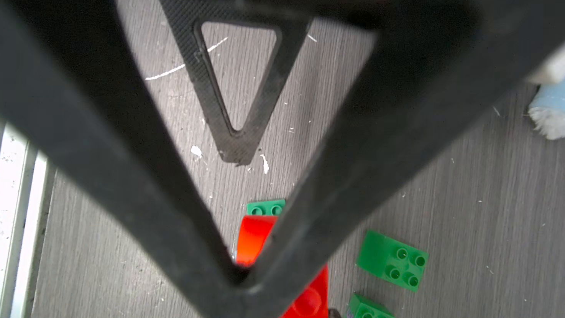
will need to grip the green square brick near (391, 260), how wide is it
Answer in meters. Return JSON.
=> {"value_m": 0.031}
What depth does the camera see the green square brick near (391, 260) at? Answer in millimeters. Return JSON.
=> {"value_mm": 210}
